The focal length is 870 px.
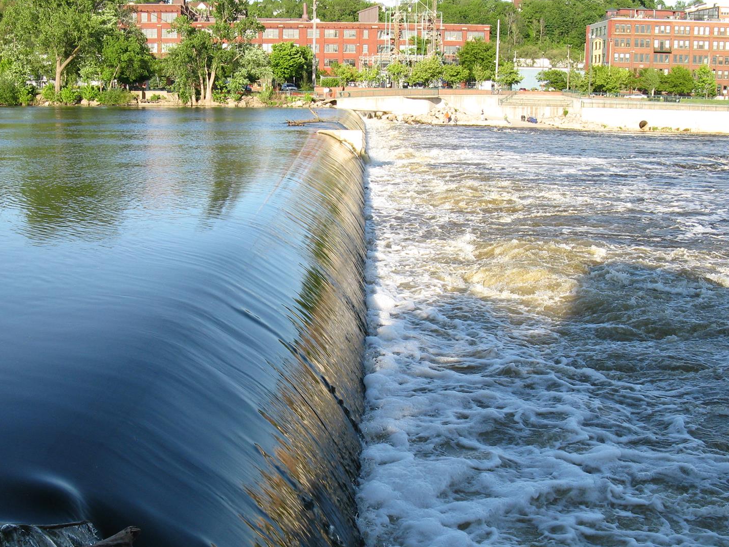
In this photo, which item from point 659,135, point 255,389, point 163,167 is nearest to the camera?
point 255,389

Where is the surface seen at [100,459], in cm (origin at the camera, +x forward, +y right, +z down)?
(378, -118, 83)

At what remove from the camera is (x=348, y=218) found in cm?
1446

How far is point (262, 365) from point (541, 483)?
2240mm

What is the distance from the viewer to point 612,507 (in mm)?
6066

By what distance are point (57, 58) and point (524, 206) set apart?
2393 inches

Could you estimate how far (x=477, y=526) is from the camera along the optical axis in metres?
5.71

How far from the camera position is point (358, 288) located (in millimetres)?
11309

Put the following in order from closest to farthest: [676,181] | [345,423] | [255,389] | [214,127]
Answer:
[255,389] < [345,423] < [676,181] < [214,127]

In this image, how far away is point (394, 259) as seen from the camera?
564 inches

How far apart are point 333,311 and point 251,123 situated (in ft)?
112

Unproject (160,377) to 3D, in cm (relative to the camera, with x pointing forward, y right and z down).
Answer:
(494, -118, 60)

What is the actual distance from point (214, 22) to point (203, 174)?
66.2 meters

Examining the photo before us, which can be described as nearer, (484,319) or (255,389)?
(255,389)

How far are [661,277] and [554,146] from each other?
3158cm

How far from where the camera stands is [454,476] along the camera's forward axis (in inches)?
252

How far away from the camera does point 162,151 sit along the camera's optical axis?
882 inches

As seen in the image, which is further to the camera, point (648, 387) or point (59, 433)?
point (648, 387)

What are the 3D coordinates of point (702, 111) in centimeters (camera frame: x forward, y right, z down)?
(6305, 2409, -1150)

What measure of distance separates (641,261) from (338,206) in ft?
16.2

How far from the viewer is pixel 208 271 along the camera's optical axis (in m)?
7.56

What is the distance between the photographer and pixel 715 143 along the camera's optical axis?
163ft
